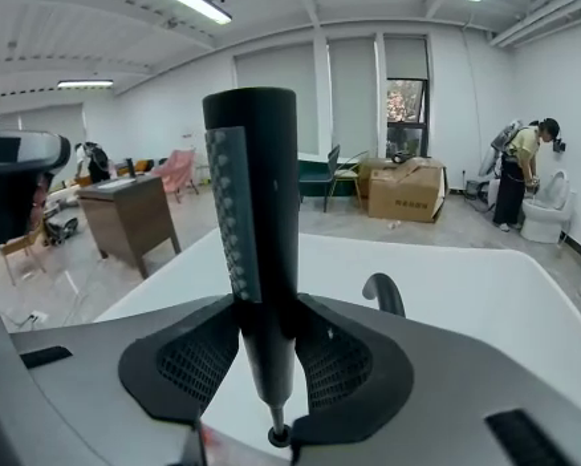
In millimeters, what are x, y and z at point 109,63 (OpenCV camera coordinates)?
(-3548, -3226, 2085)

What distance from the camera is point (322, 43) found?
95.74 inches

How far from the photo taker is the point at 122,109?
3703mm

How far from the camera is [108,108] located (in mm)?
3414

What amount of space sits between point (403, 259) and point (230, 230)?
0.873 m

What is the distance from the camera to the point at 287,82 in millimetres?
2997

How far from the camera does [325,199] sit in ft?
8.429

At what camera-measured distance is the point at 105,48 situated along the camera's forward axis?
164.2 centimetres

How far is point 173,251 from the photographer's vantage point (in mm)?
1902

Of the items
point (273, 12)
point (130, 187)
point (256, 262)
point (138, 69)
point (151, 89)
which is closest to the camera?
point (256, 262)

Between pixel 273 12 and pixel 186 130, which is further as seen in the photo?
pixel 186 130

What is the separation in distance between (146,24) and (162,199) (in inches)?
99.23

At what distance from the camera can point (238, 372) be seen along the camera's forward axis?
421 mm

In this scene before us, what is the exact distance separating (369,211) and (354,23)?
3.044m

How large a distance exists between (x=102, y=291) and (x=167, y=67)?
4513 millimetres

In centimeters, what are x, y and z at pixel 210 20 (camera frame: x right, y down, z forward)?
(-117.4, -325.3, 187.6)

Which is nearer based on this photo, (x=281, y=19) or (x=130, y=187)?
(x=130, y=187)

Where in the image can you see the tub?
(470, 300)
